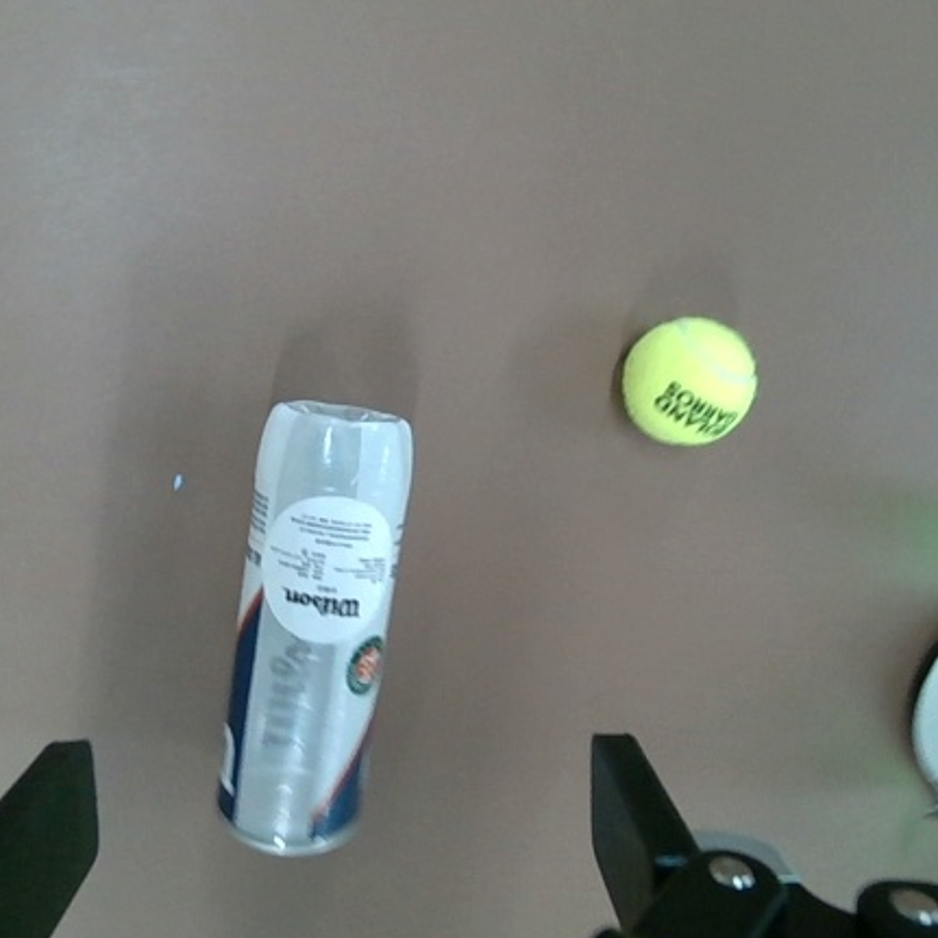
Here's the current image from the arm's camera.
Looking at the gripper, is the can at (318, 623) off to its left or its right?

Left

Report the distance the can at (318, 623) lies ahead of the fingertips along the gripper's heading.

Around 22.1cm

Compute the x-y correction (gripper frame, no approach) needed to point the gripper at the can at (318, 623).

2.4cm to the left; 4.9cm down

